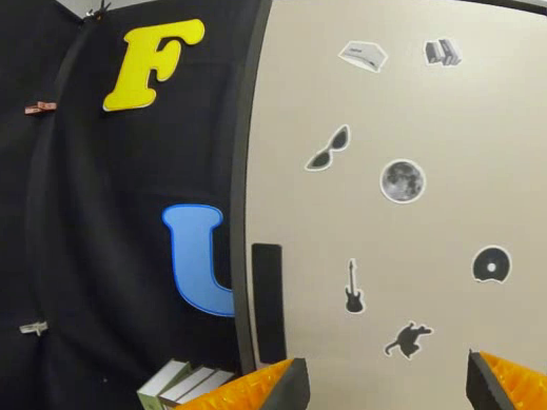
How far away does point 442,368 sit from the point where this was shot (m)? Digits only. 0.292
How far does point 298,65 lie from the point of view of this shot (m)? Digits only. 0.334
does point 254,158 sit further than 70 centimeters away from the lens No
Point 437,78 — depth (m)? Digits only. 0.294
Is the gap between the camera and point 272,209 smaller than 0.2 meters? No
